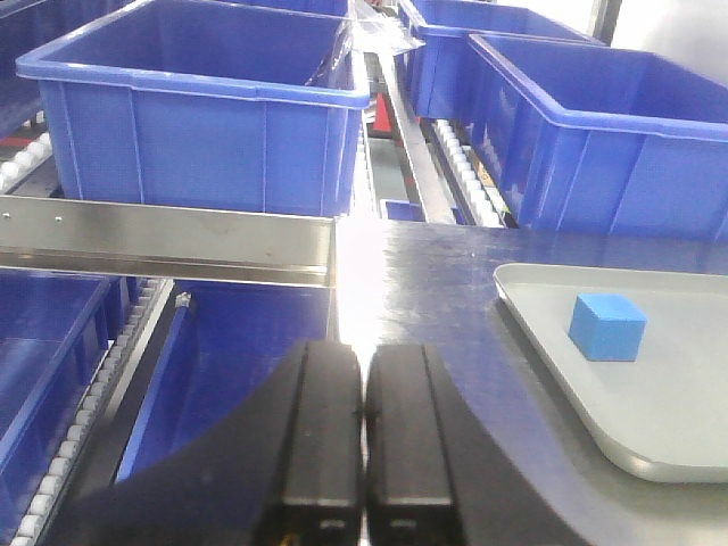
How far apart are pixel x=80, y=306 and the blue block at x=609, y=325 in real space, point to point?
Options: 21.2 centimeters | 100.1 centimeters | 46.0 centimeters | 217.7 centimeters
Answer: 100.1 centimeters
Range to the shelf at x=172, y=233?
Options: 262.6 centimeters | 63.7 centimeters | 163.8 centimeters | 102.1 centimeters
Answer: 63.7 centimeters
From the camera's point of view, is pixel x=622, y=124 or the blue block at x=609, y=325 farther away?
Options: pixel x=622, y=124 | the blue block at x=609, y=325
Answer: pixel x=622, y=124
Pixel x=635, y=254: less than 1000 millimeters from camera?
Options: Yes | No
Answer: Yes
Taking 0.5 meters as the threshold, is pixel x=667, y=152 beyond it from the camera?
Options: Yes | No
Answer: Yes
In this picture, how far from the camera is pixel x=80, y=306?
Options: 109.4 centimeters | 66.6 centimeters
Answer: 109.4 centimeters
